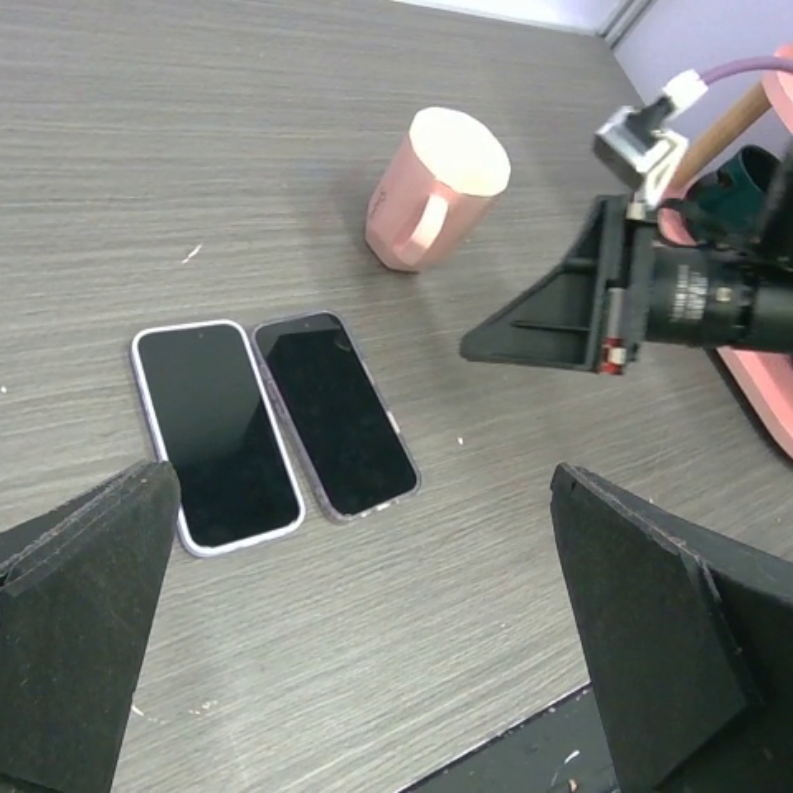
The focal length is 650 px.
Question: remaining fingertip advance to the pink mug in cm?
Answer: 32.3 cm

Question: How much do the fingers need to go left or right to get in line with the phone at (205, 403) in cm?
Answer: left 10.3 cm

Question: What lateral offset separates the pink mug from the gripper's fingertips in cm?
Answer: right 5.4 cm

